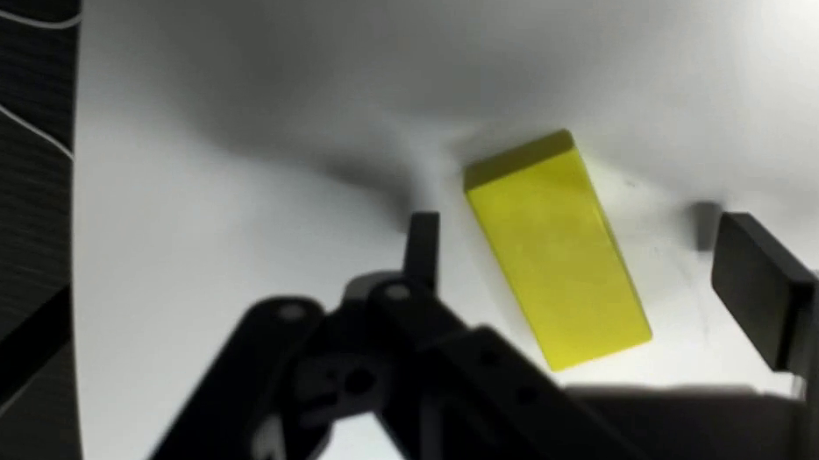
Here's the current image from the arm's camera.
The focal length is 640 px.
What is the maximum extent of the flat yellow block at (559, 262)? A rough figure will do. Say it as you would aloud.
Two inches.
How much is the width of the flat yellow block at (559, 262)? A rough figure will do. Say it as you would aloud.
One inch.
